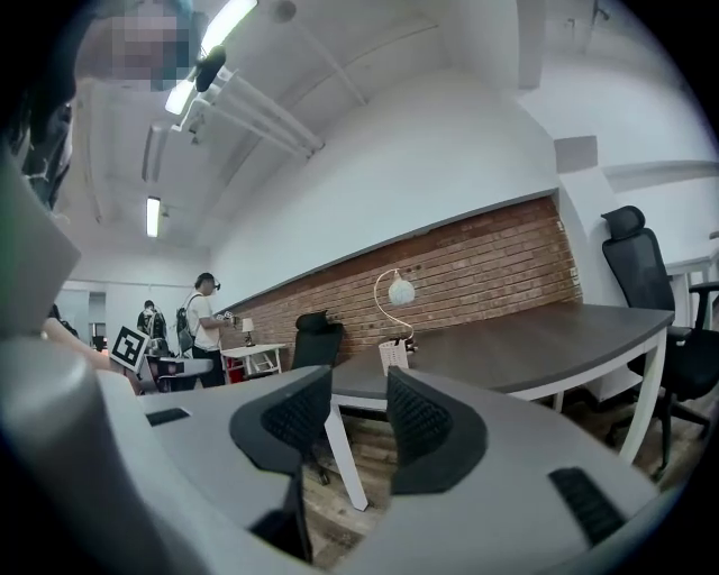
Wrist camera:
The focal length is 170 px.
the camera and the pen holder at (393, 358) more than 1 ft apart? (yes/no)
Answer: Yes.
What distance separates point (442, 344) from the camera? A rough figure will do.
Answer: About 2 ft.
Check if point (478, 268) is closer to camera than point (256, 370). (yes/no)
Answer: Yes.
Is point (251, 208) at less than 4 ft from the camera? (yes/no)
Answer: No.
Which has more distance from the camera: point (238, 255) or point (331, 197)?
Answer: Point (238, 255).
